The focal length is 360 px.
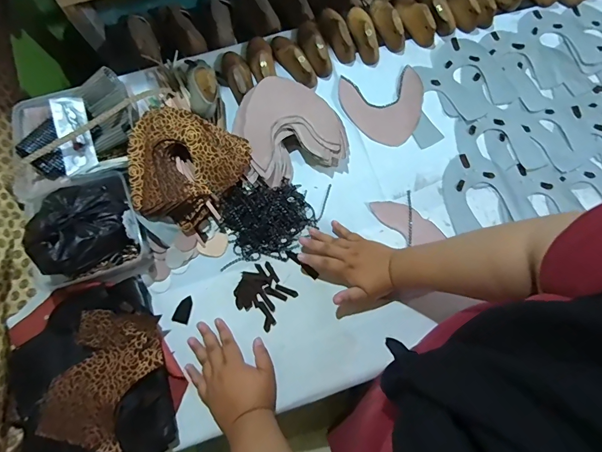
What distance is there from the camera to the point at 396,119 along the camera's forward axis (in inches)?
27.09

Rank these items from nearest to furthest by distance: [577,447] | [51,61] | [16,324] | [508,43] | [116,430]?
1. [577,447]
2. [116,430]
3. [16,324]
4. [508,43]
5. [51,61]

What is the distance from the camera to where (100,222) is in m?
0.582

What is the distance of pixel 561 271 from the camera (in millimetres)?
309

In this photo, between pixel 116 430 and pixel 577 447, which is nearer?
pixel 577 447

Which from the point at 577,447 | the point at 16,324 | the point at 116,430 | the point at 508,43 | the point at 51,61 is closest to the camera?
the point at 577,447

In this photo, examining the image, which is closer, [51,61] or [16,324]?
[16,324]

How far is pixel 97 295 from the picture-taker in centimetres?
59.7

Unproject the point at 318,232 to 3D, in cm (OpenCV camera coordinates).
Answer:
(3.1, 1.0, 62.3)

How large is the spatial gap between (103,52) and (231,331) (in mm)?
748

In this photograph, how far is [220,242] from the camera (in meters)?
0.652

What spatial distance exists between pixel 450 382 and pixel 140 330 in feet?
1.539

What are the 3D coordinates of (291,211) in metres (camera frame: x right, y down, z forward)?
(-0.014, -0.026, 0.639)

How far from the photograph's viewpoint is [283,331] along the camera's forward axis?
60.2 cm

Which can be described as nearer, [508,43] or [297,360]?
[297,360]

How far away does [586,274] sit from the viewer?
0.290m

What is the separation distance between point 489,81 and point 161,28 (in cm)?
78.9

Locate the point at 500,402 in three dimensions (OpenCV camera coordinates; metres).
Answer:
(0.126, 0.110, 0.231)

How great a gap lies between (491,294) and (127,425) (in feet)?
1.718

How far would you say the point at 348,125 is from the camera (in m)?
0.692

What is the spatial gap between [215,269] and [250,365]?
0.548 ft

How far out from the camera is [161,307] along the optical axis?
0.623m

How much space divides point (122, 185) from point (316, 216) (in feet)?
1.075
